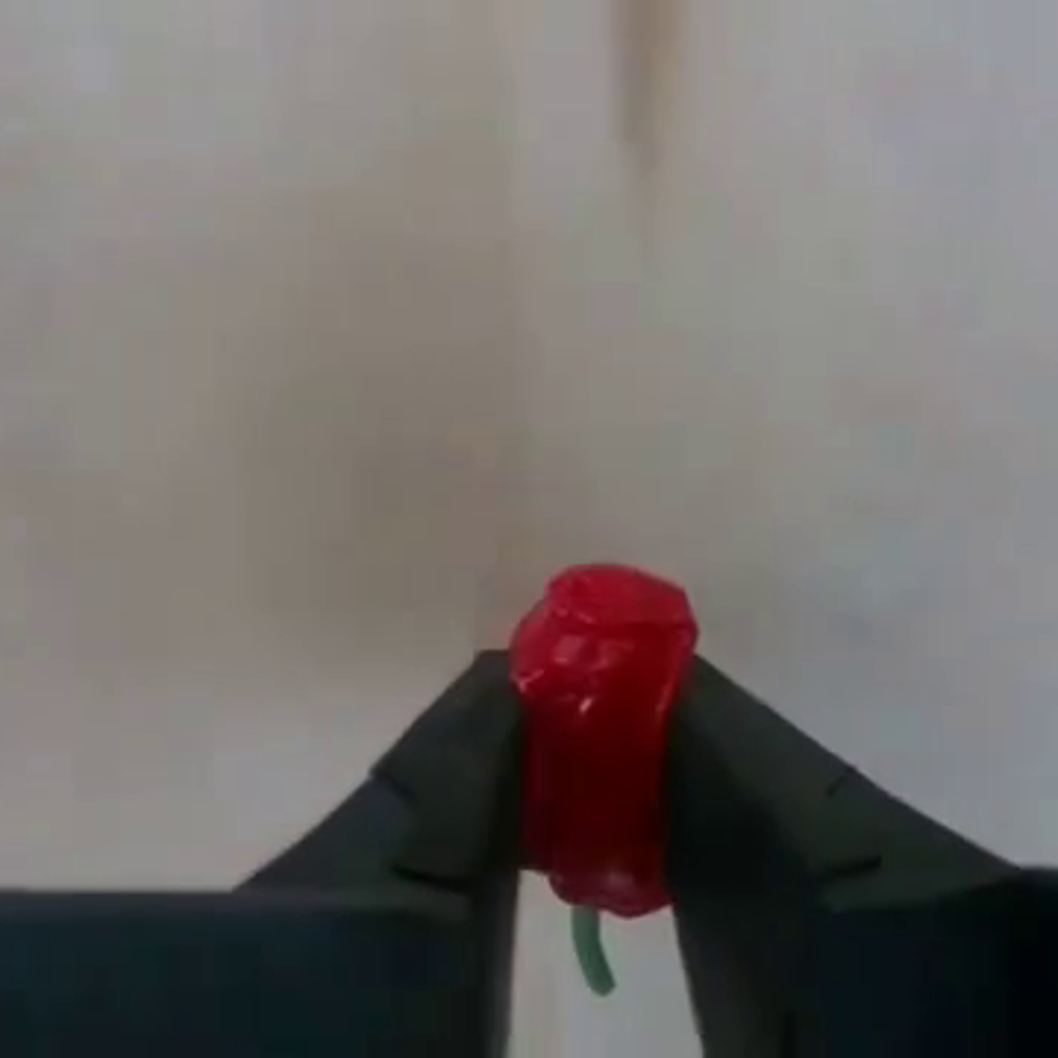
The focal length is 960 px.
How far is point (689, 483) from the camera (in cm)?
12.1
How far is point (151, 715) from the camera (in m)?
0.115
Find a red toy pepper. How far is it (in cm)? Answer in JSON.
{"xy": [603, 642], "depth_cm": 9.2}
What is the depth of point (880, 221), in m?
0.119
